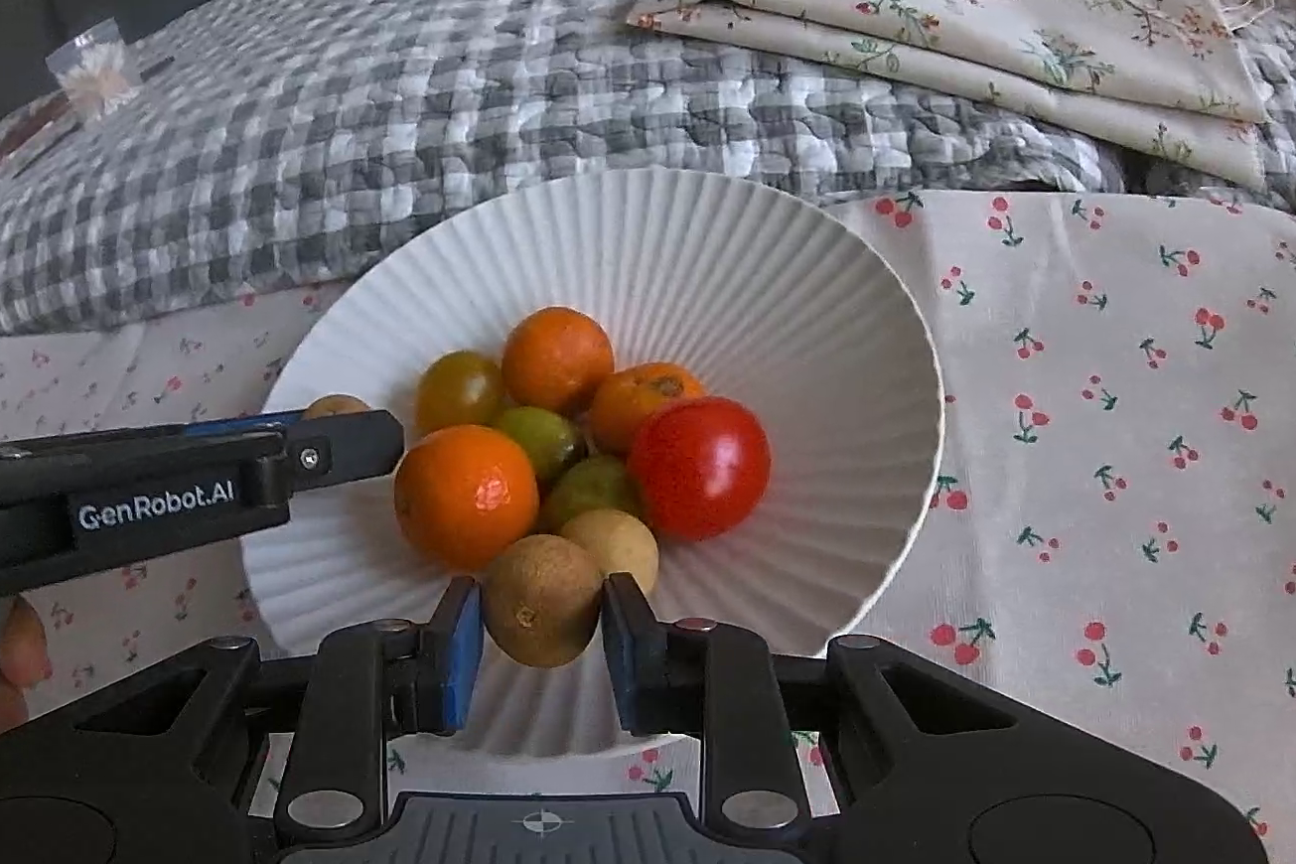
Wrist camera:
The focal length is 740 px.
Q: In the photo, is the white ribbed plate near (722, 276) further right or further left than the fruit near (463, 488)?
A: right
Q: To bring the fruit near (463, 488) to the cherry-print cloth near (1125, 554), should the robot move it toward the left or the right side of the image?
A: right
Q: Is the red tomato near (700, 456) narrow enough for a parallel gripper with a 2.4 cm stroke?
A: no
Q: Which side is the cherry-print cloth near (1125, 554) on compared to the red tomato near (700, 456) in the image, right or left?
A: right
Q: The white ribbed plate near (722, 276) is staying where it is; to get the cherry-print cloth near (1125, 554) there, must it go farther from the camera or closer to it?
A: farther
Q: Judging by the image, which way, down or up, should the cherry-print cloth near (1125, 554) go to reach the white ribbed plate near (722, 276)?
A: up
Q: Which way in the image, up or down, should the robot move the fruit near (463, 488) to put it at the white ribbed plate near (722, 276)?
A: up
